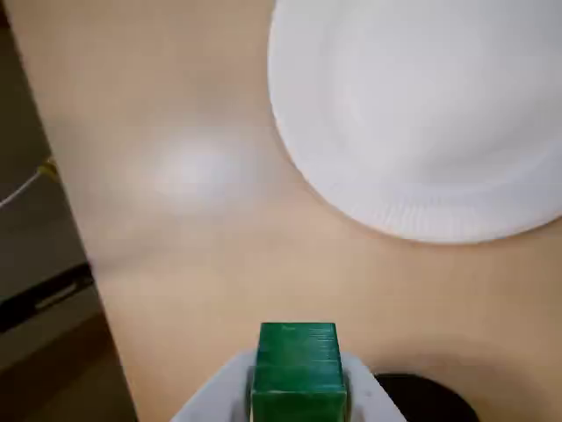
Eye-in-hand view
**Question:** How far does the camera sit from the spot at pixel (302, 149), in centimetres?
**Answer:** 17.9 centimetres

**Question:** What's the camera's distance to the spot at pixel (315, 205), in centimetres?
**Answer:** 20.1 centimetres

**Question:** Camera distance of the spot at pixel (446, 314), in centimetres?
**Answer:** 20.0 centimetres

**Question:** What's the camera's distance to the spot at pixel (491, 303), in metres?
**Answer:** 0.187 metres

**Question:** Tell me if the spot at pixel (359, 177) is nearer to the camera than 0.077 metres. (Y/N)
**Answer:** N

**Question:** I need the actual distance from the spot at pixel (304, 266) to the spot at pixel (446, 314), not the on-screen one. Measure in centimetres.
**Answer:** 9.6 centimetres

